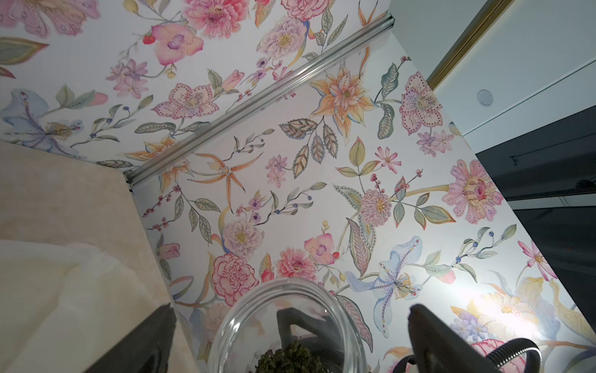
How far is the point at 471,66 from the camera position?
1835 mm

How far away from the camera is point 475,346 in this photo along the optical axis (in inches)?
25.26

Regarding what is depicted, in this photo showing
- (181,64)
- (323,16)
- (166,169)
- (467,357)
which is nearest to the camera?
(467,357)

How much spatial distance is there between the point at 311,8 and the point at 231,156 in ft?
1.443

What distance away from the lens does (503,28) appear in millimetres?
1500

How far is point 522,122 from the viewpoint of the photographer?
176.4 cm

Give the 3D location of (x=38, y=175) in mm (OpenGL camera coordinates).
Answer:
(-525, 21, -467)

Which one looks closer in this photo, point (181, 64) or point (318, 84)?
point (181, 64)

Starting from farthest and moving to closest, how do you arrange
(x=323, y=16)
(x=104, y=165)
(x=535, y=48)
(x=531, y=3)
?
(x=535, y=48)
(x=531, y=3)
(x=104, y=165)
(x=323, y=16)

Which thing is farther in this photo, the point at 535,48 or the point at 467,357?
the point at 535,48

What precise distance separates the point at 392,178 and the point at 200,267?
63.3cm

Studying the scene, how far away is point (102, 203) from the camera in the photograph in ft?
1.914

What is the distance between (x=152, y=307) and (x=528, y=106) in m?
2.322

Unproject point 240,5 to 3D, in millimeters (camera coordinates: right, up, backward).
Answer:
(-114, 334, -463)

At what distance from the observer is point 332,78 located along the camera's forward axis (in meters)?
0.762

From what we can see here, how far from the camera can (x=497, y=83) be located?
174.1 cm

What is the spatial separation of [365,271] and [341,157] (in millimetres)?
317

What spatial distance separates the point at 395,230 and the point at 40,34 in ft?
2.667

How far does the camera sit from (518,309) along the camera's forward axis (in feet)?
2.107

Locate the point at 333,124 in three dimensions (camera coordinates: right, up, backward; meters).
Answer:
(0.108, 0.182, -0.745)

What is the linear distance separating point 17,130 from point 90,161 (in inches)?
7.03

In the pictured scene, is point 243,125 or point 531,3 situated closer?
point 243,125

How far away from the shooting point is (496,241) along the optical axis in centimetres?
66.4
